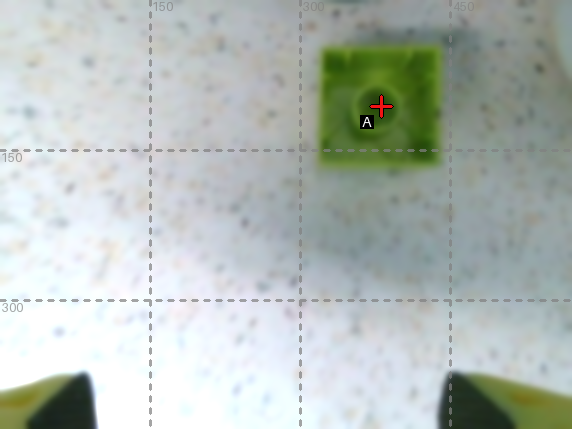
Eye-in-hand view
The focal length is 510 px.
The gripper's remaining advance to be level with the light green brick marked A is 7cm.
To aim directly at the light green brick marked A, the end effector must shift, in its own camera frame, up.
